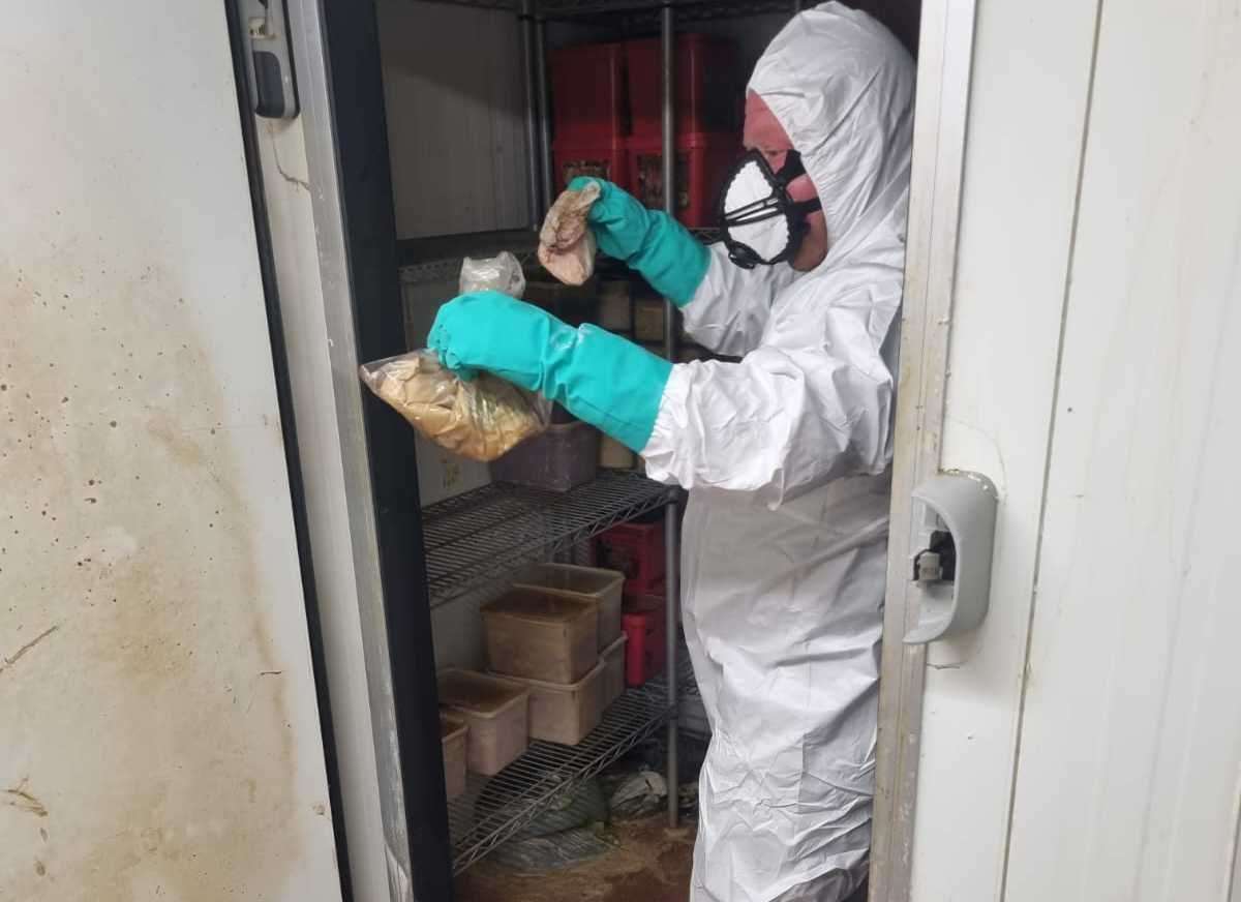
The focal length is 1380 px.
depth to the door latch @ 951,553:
1.38 metres.
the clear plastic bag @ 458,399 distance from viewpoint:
1.70 metres.
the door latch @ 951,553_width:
0.08 metres.
